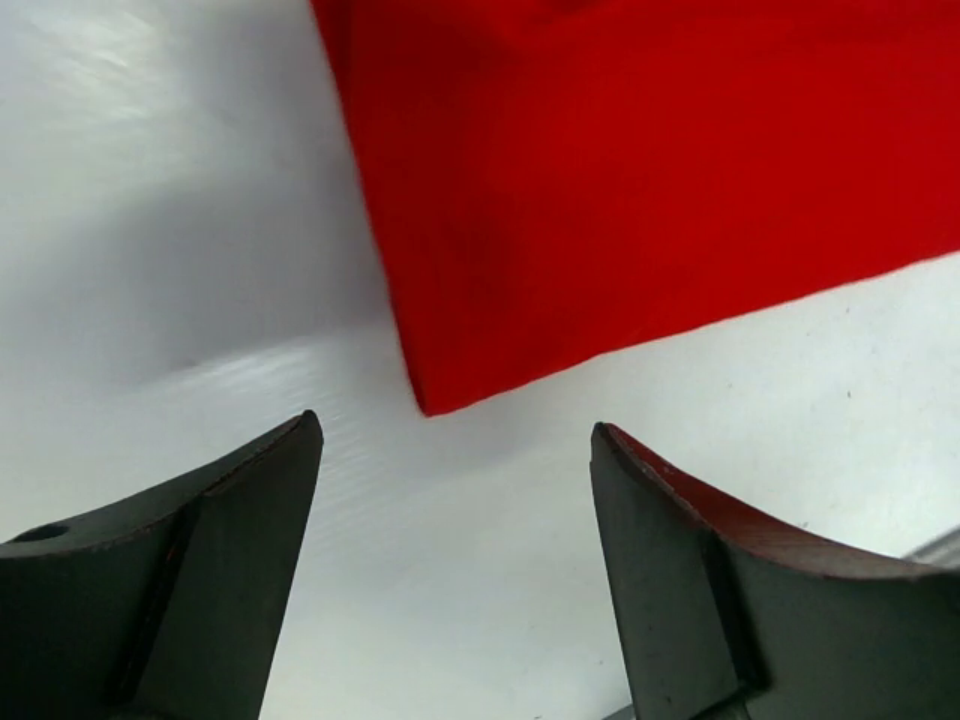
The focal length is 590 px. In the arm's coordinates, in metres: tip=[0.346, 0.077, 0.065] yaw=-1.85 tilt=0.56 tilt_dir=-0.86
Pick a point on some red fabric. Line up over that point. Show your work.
Red fabric: pixel (602, 176)
Spot straight below the gripper: (414, 362)
Offset right in the image ≈ 0.063 m
Offset up in the image ≈ 0.057 m
Image right, in the arm's axes = (cos(yaw), sin(yaw)) = (cos(-1.85), sin(-1.85)) = (-0.276, -0.961)
Image up, in the arm's axes = (-sin(yaw), cos(yaw)) = (0.961, -0.276)
Move = offset right * image right + offset up * image up = 0.063 * (-0.276, -0.961) + 0.057 * (0.961, -0.276) = (0.037, -0.076) m
New position = tip + move = (0.346, 0.077) + (0.037, -0.076) = (0.383, 0.001) m
Distance to move = sqrt(0.037^2 + (-0.076)^2) = 0.085 m
Lined up before moving (within 0.02 m)? 0.085 >= 0.02, so no
